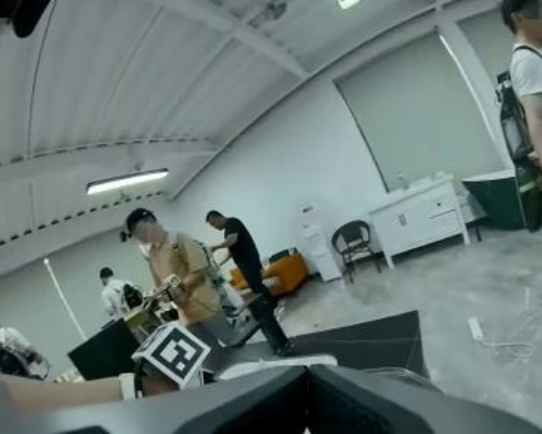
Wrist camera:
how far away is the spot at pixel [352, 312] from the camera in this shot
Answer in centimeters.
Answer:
193.6cm
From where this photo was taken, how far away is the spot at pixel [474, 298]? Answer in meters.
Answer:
1.146m
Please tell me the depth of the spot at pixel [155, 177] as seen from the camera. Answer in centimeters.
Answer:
331.3cm
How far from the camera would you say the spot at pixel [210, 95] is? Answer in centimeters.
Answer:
277.5cm
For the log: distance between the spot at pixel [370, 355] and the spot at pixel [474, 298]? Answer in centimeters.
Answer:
149.6cm
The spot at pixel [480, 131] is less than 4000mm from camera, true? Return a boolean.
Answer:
True
